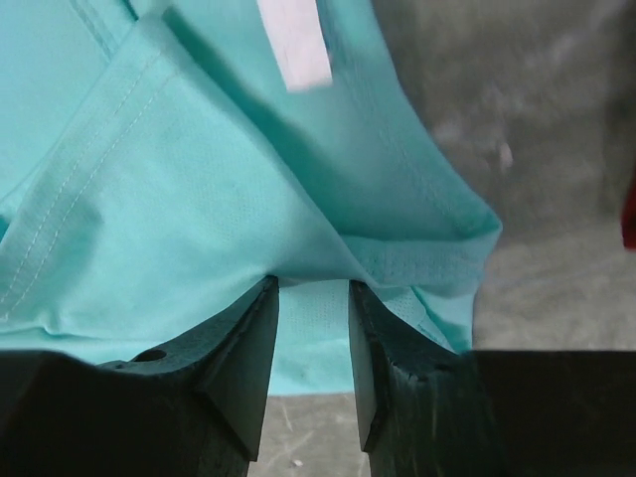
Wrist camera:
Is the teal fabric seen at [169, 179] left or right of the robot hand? left
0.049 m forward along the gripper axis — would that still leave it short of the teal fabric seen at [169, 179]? nope
